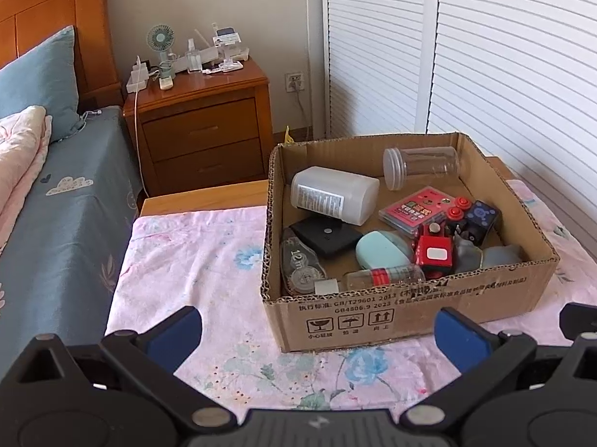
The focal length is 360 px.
Q: how long is the white plastic bottle at pixel (323, 190)
In metres, please. Answer in a sentence.
A: End to end, the white plastic bottle at pixel (323, 190) spans about 0.09 meters.
Q: How far is it from the red toy at pixel (434, 256) over to the wooden nightstand at pixel (204, 133)? In metres, please. Answer in a sentence.
A: Measured point to point, the red toy at pixel (434, 256) and the wooden nightstand at pixel (204, 133) are 0.99 meters apart.
Q: I want the one farther from the camera, the cardboard box at pixel (394, 311) or the wooden nightstand at pixel (204, 133). Answer in a sentence.
A: Between the wooden nightstand at pixel (204, 133) and the cardboard box at pixel (394, 311), the one that lies farther from the camera is the wooden nightstand.
